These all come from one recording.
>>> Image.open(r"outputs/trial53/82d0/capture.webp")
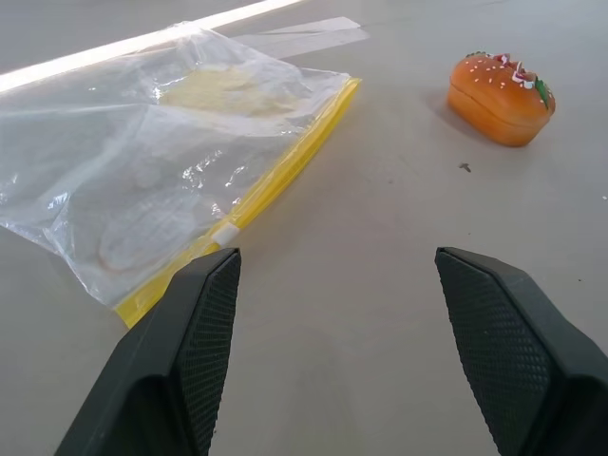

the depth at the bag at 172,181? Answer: 0.189 m
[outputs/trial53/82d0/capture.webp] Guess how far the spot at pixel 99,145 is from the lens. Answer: 0.209 m
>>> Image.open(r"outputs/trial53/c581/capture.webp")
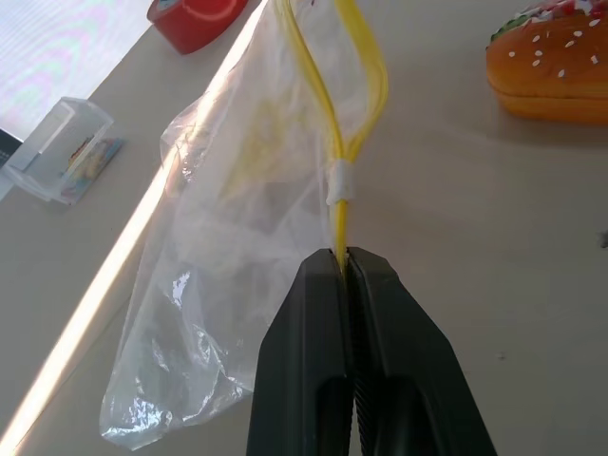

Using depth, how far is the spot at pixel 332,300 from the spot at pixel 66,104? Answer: 0.465 m
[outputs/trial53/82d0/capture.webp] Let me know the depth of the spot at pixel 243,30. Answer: 0.344 m
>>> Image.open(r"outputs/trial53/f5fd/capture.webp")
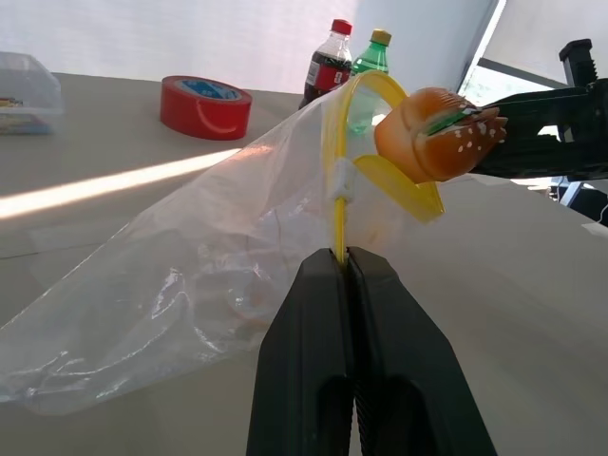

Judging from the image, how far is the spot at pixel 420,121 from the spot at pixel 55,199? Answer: 0.270 m
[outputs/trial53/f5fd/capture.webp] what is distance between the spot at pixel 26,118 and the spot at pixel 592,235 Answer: 0.698 m
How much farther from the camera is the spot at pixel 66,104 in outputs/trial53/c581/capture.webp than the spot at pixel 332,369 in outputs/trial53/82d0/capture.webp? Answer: 0.287 m
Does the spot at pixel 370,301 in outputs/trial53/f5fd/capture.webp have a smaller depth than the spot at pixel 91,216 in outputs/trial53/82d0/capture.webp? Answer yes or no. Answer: yes
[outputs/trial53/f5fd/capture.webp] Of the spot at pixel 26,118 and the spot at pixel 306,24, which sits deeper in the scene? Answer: the spot at pixel 306,24
